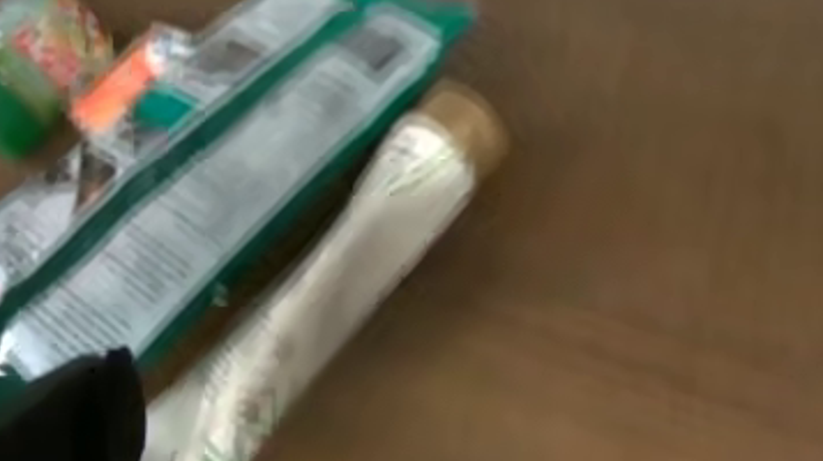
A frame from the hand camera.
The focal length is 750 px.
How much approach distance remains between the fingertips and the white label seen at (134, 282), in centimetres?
17.8 centimetres

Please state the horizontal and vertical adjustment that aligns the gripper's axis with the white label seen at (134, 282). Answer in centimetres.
Left by 14.8 centimetres, down by 11.2 centimetres

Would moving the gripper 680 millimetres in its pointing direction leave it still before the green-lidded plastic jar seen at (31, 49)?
Nope

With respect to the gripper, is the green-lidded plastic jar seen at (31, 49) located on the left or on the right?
Left

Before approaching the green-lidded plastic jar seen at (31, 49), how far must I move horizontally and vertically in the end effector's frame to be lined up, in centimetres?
Left by 25.1 centimetres, down by 5.5 centimetres

